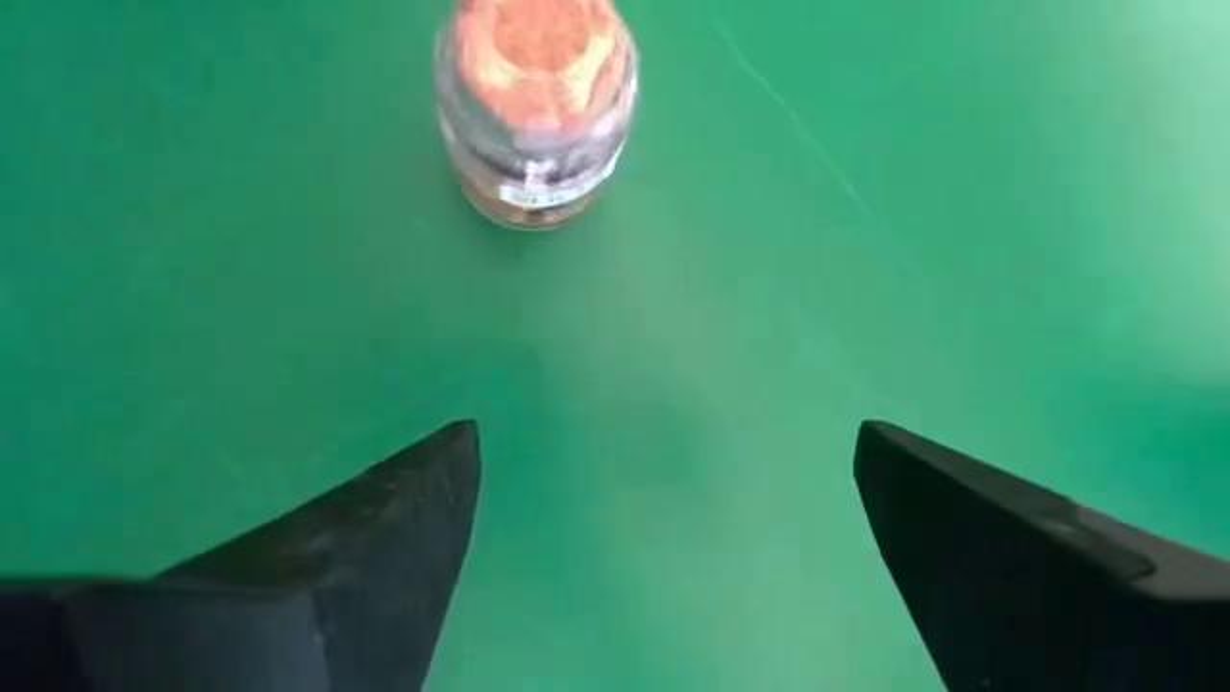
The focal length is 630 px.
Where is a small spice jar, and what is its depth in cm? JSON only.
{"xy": [535, 56], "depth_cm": 10.6}
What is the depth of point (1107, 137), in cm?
19.7
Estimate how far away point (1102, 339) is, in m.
0.19
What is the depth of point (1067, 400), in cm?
19.0
